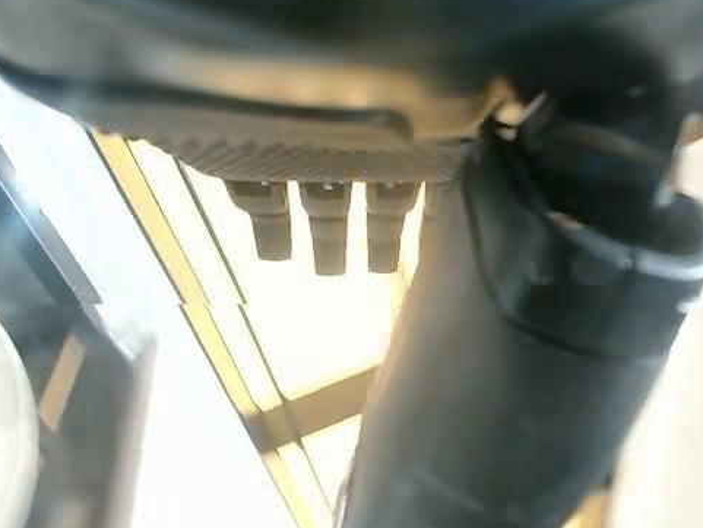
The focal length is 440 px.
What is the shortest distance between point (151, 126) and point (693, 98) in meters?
0.072

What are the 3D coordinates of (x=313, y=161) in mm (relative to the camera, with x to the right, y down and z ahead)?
(-6, -17, 77)

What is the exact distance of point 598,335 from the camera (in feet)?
0.150

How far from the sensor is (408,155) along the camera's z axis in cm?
7.3

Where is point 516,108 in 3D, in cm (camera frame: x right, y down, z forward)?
(2.0, -1.8, 5.3)

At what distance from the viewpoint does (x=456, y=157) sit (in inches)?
2.82

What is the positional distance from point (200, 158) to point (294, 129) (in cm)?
2.4

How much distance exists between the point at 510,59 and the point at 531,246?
22 mm

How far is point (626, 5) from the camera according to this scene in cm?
4.7

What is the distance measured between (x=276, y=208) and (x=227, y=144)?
0.182 feet

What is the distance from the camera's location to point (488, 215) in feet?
0.163

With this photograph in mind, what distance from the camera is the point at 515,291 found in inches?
1.87

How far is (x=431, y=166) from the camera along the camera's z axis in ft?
0.248

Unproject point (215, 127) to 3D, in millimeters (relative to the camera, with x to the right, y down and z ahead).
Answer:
(-20, -19, 68)

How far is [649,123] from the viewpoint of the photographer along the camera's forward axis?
4.9 centimetres

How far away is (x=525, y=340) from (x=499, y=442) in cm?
1.5

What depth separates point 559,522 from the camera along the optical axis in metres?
0.056
